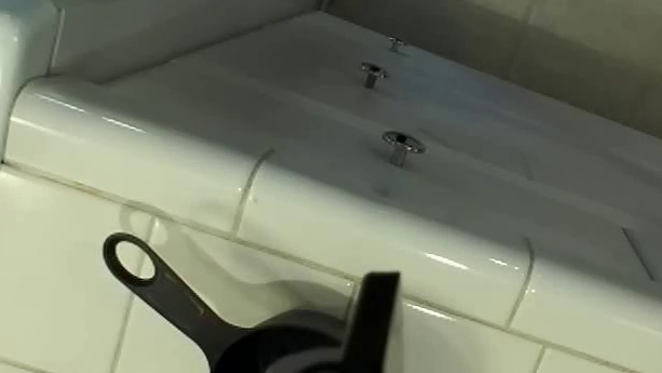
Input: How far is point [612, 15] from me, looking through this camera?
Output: around 1.2 metres
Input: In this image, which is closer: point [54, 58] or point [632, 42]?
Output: point [54, 58]
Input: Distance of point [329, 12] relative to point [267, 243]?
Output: around 0.9 metres
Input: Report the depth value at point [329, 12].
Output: around 1.3 metres
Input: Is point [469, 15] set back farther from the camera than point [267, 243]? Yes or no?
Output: yes
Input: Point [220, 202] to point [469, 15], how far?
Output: around 0.9 metres
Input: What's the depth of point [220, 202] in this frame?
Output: around 0.4 metres
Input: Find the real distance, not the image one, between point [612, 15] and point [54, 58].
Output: around 1.0 metres
